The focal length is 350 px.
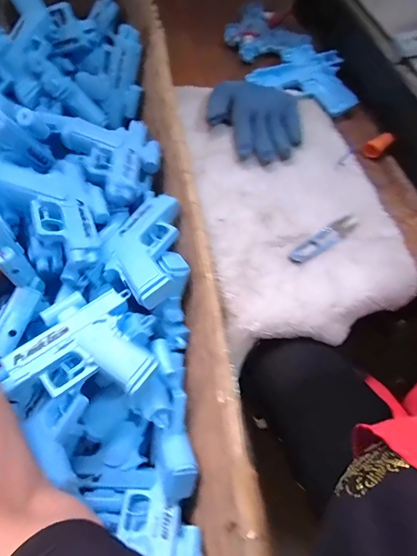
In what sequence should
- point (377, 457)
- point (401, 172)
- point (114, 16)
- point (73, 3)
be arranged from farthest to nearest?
1. point (73, 3)
2. point (114, 16)
3. point (401, 172)
4. point (377, 457)

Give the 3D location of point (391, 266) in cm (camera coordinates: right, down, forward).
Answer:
(21.1, -1.3, 40.4)

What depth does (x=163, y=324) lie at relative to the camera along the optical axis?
424 mm

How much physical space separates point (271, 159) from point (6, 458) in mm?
420

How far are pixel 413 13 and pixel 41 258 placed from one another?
59.3 centimetres

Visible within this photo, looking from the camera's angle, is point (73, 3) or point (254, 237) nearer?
point (254, 237)

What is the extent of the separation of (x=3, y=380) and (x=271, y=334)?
26.9 cm

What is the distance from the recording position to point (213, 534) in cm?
35.5

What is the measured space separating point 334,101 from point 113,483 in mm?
584

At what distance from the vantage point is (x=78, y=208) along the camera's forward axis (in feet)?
1.345

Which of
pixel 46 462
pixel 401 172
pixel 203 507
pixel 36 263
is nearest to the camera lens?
pixel 46 462

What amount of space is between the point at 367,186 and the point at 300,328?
21.6 cm

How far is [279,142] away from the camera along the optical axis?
46.6cm

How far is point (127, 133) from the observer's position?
1.632 ft

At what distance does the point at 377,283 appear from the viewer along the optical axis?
15.66 inches

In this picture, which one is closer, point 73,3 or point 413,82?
point 413,82

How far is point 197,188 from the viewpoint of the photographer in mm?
442

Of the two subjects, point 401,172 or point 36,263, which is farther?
point 401,172

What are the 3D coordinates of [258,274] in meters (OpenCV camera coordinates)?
(0.057, -0.004, 0.398)

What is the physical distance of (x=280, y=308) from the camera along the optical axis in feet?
1.258

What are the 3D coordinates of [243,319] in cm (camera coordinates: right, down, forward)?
(3.8, 4.5, 38.1)

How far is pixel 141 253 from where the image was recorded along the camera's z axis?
1.348ft

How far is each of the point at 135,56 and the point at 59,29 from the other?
16.4cm
